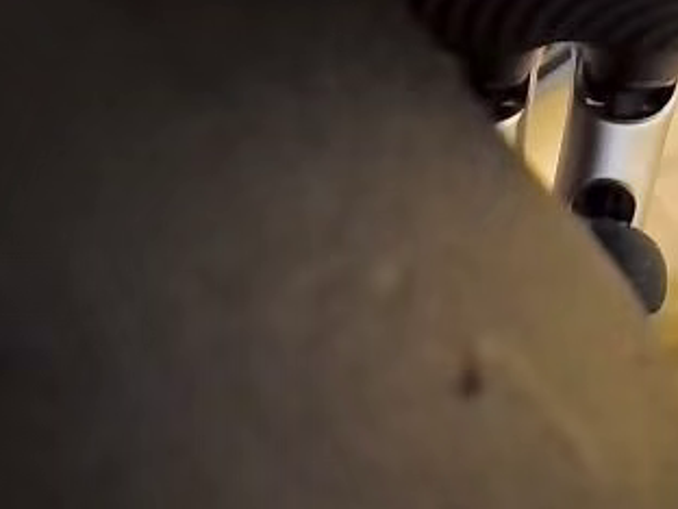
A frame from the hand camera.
Operator: Estimate depth: point column 540, row 25.
Robot: 8.0 cm
Operator: Estimate how far from the lens point column 46, row 55 is.
Robot: 4.8 cm
Operator: How much further from the camera does point column 633, row 83 appear to be than point column 579, row 388?
Robot: 3.5 cm
Operator: If you measured straight from point column 46, row 55 to point column 463, row 429 with a ruler, what would you get?
Robot: 3.8 cm
